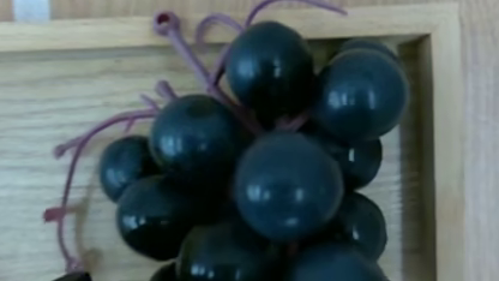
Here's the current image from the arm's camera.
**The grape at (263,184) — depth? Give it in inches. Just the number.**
3.2

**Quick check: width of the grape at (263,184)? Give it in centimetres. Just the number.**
2.0

